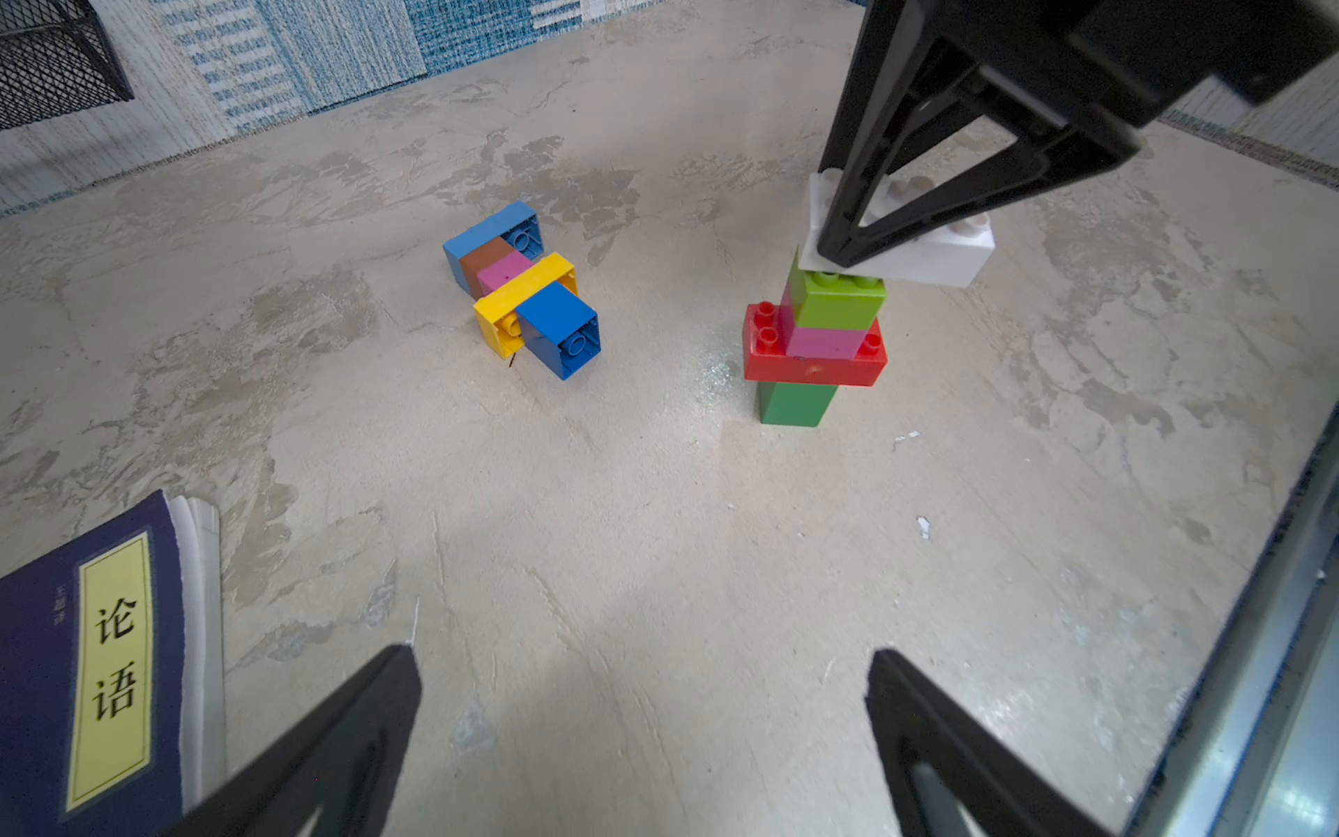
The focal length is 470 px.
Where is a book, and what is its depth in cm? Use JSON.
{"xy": [114, 608], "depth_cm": 19.7}
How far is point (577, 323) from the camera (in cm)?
25.7
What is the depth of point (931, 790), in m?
0.081
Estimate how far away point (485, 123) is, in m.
0.430
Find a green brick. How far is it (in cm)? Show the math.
Pixel: (792, 405)
Endpoints: (758, 402), (827, 406)
Size in the image = √((827 − 758)² + (406 − 402)²) = 69 px
Actual size ≈ 3.5 cm
Depth = focal length × actual size / size in the image = 470 × 3.5 / 69 = 23.8 cm
